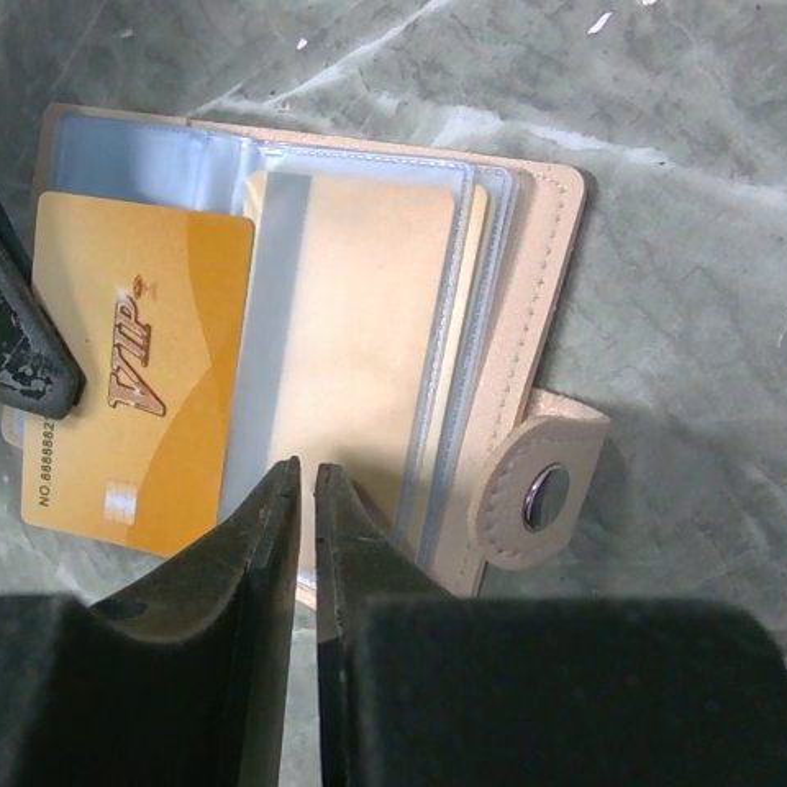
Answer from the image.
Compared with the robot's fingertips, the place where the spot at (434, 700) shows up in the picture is lower.
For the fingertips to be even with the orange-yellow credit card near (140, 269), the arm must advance 4.8 cm.
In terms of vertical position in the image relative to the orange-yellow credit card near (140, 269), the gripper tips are further down.
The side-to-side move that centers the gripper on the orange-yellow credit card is 4.0 cm to the left.
